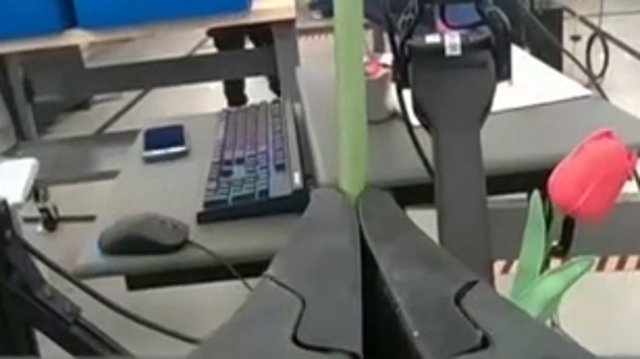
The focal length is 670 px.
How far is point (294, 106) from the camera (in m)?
1.25
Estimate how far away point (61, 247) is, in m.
2.71
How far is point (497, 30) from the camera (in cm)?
53.1
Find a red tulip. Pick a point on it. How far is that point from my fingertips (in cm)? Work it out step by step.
Where the fingertips would meet: at (353, 223), depth ≈ 10.9 cm
Red tulip: at (587, 179), depth ≈ 33.2 cm
Ahead = object depth − fingertip depth = 33.2 − 10.9 = 22.3 cm
Right of the fingertips ≈ 13.8 cm
Down from the fingertips ≈ 1.6 cm
Distance = √(ahead² + right² + down²) = √(22.3² + 13.8² + 1.6²) = 26.3 cm
